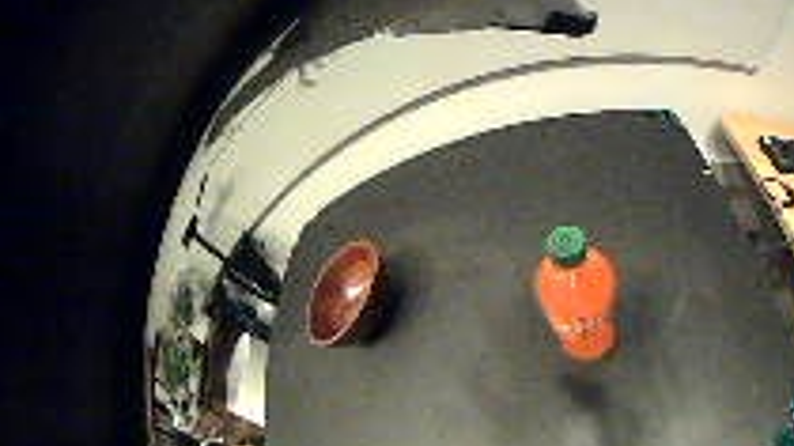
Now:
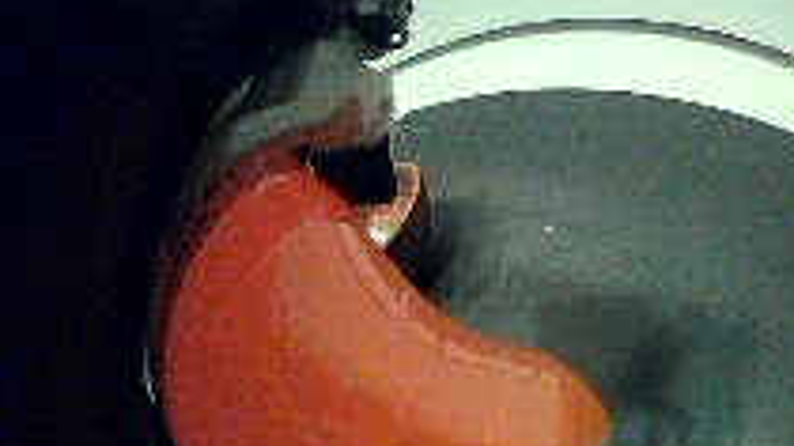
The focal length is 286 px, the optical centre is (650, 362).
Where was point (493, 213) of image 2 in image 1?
[424, 249]
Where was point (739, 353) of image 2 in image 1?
hidden
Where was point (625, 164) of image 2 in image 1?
[495, 187]
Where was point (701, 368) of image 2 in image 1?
hidden
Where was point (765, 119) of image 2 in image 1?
[589, 108]
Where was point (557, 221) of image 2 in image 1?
[465, 238]
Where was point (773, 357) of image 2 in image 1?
[609, 263]
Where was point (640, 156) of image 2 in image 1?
[504, 177]
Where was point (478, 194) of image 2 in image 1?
[409, 242]
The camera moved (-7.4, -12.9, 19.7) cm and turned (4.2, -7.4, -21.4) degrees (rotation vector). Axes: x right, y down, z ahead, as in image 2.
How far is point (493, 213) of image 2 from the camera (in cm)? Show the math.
In image 1: (424, 249)
Lens distortion: too large to triangulate
Depth by eye ≈ 31.8 cm
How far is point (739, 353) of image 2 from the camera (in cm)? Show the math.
In image 1: hidden, so can't triangulate
Depth by eye ≈ 27.7 cm
